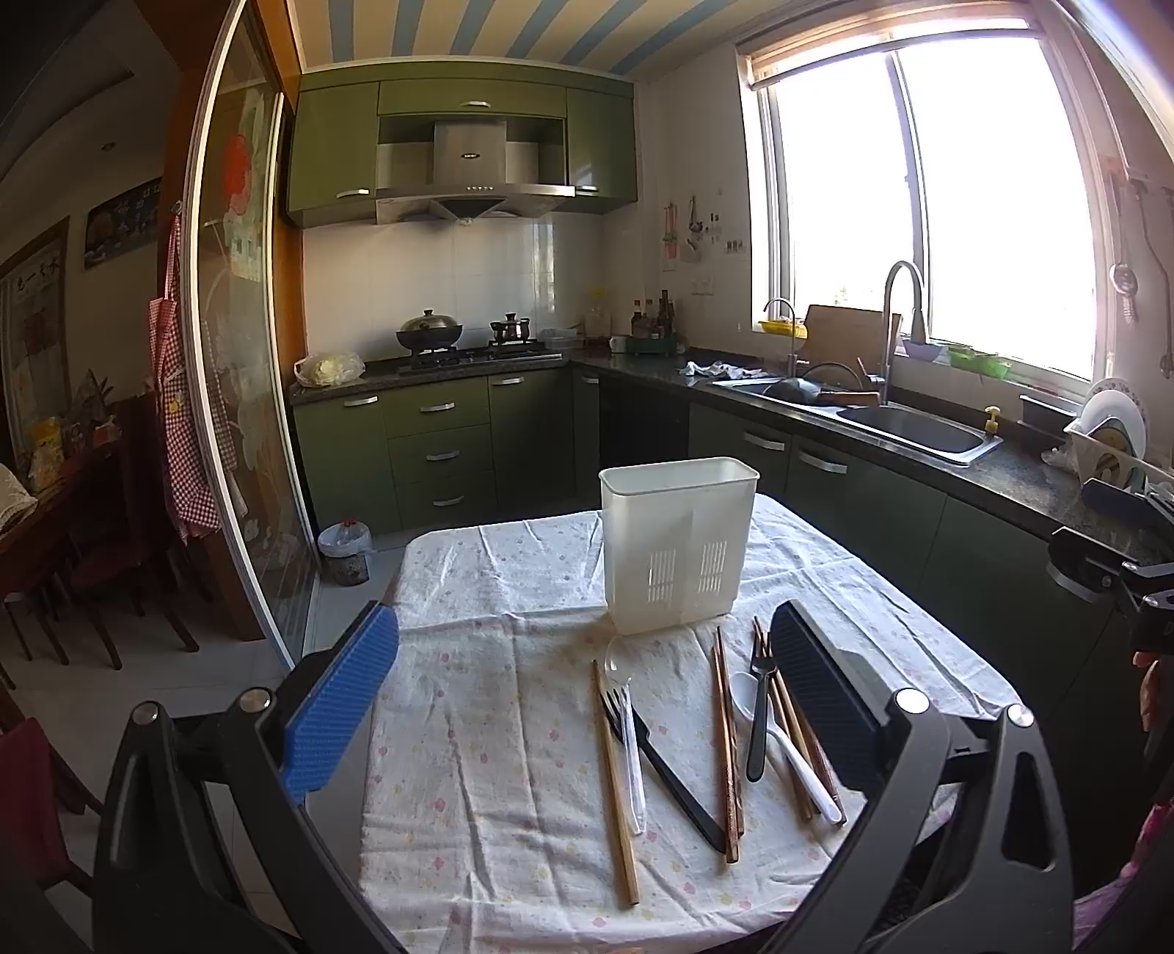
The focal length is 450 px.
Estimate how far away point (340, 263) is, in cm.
190.8
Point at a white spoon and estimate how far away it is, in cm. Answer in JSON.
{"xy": [743, 687], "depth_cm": 35.4}
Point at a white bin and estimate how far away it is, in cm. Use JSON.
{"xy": [679, 518], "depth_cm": 39.0}
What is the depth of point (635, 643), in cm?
42.0
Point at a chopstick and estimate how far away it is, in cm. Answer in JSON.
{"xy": [605, 730], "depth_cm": 32.0}
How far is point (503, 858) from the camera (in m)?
0.213
